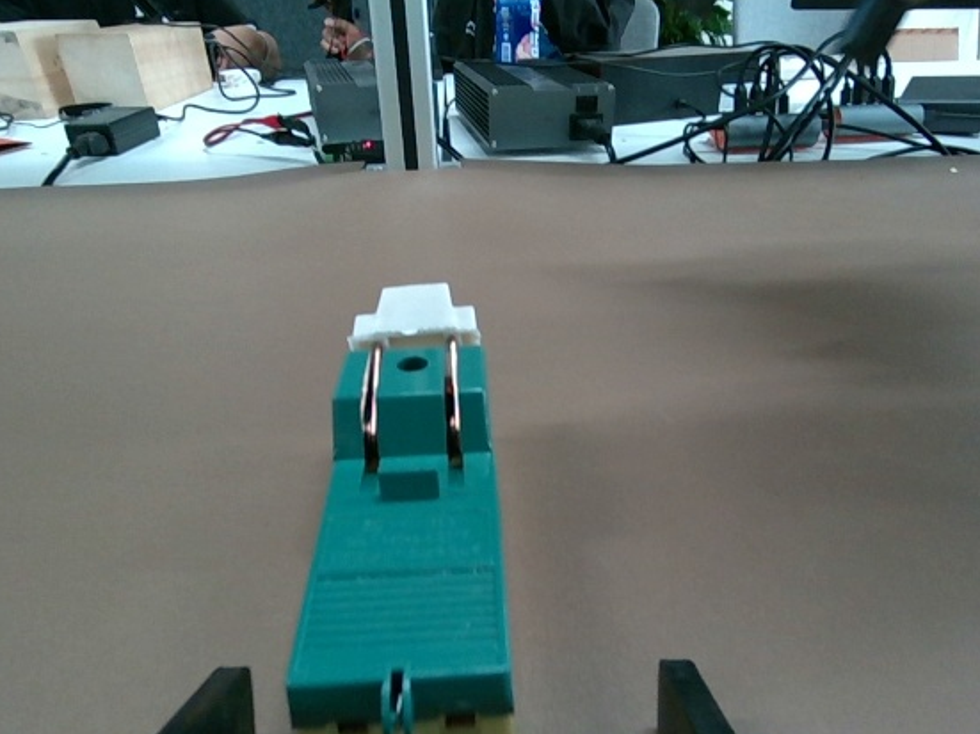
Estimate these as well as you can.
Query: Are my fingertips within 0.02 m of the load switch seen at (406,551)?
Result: no
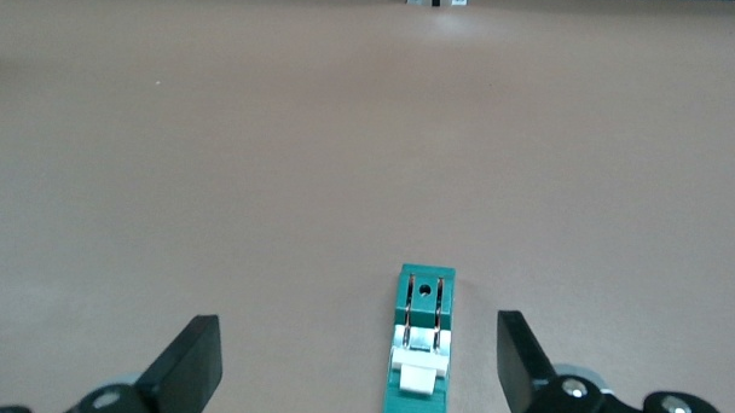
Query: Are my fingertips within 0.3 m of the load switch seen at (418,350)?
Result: yes
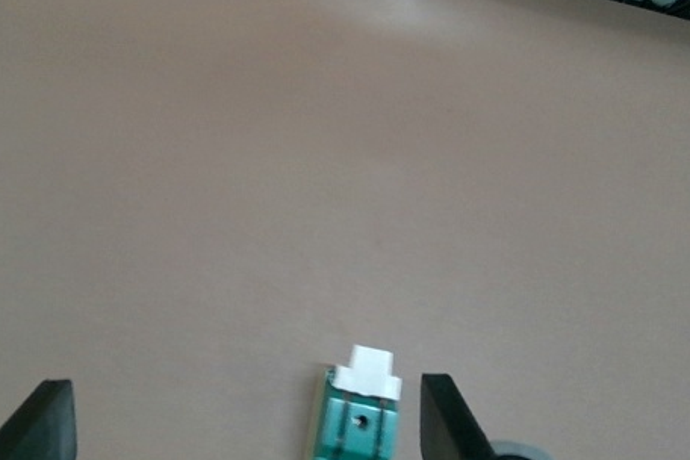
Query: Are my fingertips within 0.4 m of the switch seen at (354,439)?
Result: yes
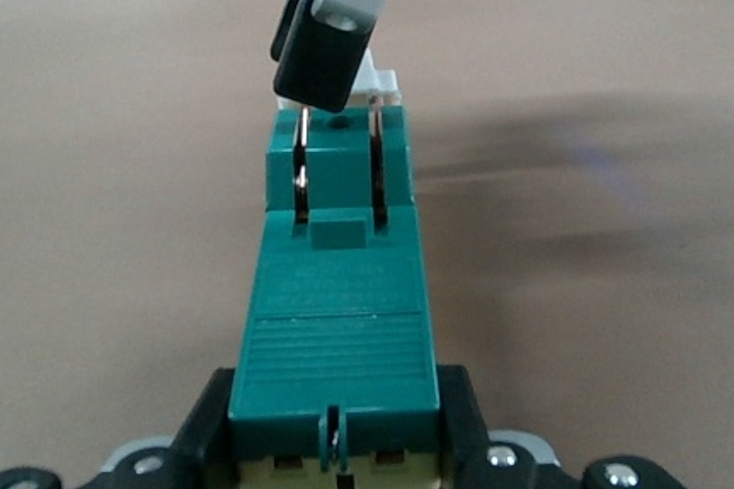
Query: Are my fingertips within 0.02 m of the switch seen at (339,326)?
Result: no
